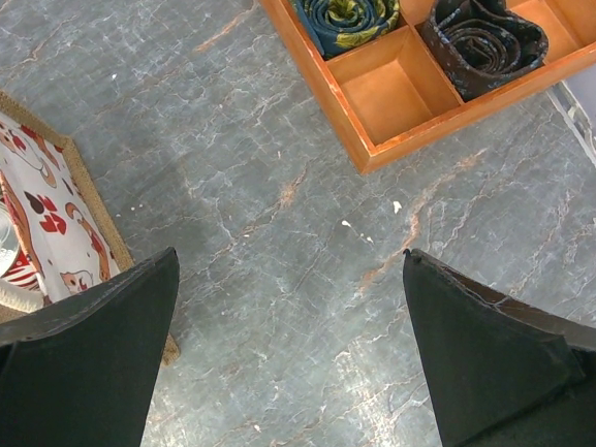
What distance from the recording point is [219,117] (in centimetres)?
36.7

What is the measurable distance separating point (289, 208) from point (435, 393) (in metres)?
0.247

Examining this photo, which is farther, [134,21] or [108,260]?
[134,21]

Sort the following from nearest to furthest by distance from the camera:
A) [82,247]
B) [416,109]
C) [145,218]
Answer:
[82,247]
[145,218]
[416,109]

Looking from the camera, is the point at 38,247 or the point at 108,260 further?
the point at 108,260

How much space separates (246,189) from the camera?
35.3cm

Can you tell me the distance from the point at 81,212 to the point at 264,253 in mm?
145

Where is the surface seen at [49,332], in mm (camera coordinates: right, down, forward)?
(-49, 21, 78)

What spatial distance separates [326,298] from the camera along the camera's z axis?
335 mm

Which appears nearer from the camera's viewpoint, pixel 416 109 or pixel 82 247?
pixel 82 247

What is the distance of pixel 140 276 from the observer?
12.0 centimetres

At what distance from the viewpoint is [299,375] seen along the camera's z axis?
1.055 ft

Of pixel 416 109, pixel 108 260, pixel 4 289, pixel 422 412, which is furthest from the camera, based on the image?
pixel 416 109

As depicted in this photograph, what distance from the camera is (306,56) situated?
0.341 m

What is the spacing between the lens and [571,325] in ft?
0.258

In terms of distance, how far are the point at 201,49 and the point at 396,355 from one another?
0.328 meters

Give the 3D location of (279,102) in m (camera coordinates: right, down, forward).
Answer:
(-0.017, -0.112, 0.371)

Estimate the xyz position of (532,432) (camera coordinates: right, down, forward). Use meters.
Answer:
(0.040, 0.035, 0.069)

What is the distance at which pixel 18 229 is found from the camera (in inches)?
7.33

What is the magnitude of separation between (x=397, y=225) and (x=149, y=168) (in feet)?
0.733

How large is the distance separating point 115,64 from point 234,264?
22.5 cm

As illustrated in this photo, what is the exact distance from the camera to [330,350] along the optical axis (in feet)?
1.070

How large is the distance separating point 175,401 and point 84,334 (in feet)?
0.852
